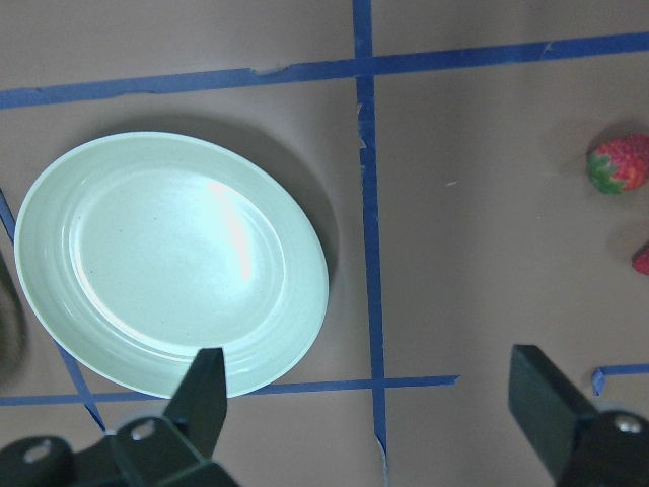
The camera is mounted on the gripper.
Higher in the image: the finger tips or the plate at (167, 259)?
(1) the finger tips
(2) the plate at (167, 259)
2

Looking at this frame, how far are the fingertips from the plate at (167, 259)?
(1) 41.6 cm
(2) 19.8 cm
2

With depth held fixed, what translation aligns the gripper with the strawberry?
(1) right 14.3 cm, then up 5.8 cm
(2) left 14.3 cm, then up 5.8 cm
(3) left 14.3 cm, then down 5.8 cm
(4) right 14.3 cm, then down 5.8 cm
1

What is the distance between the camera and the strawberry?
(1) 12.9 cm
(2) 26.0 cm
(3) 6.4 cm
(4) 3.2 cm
2

